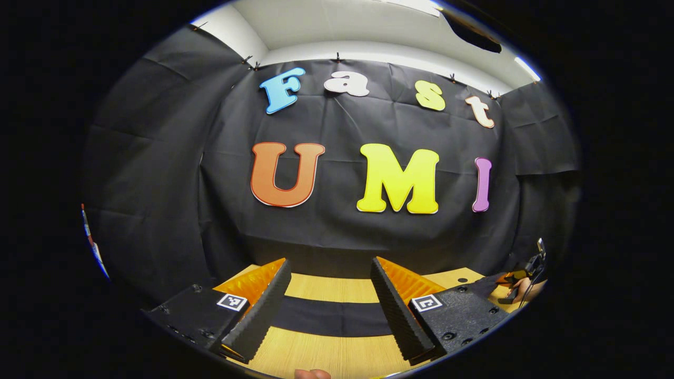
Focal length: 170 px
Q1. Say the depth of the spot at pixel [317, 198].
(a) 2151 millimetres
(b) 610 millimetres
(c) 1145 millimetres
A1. b

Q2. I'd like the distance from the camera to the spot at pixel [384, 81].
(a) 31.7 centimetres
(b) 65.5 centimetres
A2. b

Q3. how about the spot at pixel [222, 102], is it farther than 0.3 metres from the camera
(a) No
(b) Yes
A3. b

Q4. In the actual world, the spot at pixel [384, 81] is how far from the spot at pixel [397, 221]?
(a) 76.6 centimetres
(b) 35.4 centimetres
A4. a

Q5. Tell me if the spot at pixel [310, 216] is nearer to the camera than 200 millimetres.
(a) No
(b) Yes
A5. a

